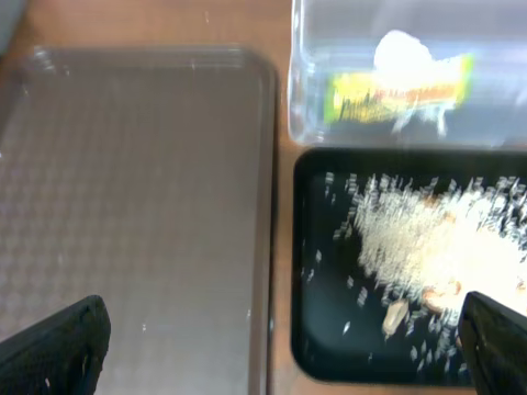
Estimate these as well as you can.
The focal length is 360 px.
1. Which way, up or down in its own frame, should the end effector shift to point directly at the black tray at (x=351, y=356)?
down
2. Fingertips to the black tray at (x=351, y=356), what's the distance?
216 mm
